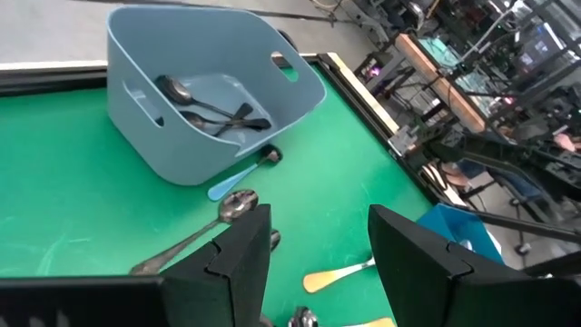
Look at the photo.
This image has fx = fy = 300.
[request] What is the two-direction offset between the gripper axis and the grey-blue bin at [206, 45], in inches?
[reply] The alignment correction needed for the grey-blue bin at [206, 45] in gripper coordinates is 5.5 inches to the left and 2.9 inches up.
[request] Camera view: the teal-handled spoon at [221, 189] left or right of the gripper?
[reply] Pretty sure it's left.
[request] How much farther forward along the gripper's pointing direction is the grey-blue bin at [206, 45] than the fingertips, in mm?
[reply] Looks like 370 millimeters.
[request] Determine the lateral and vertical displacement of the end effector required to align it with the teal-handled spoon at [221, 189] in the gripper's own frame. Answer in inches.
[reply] Shift 4.1 inches to the left and 4.0 inches down.
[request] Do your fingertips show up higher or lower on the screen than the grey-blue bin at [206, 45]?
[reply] In the picture, the fingertips appear lower than the grey-blue bin at [206, 45].
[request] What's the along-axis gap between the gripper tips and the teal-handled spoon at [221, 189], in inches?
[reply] Estimated 9.9 inches.
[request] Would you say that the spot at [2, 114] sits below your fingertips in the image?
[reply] No.
